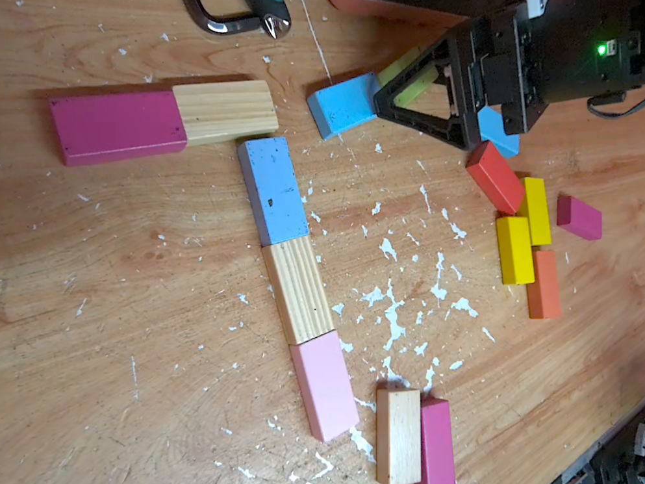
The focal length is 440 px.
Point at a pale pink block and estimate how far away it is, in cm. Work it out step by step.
Pixel: (320, 355)
Edge pixels: (313, 339), (338, 435)
Span in the image = √((338 - 313)² + (435 - 339)²) = 99 px
Physical span ≈ 5.9 cm
Distance from the camera = focal length · physical span / span in the image = 440 · 5.9 / 99 = 26.2 cm
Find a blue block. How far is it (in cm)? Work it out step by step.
Pixel: (264, 157)
Edge pixels: (249, 196), (297, 183)
Span in the image = √((297 - 249)² + (196 - 183)²) = 50 px
Physical span ≈ 3.1 cm
Distance from the camera = focal length · physical span / span in the image = 440 · 3.1 / 50 = 27.3 cm
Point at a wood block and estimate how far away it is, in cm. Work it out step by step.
Pixel: (290, 257)
Edge pixels: (285, 242), (312, 339)
Span in the image = √((312 - 285)² + (339 - 242)²) = 101 px
Physical span ≈ 5.9 cm
Distance from the camera = focal length · physical span / span in the image = 440 · 5.9 / 101 = 25.7 cm
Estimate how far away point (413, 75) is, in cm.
29.4
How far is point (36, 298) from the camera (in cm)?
21.0
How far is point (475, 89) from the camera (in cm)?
26.9
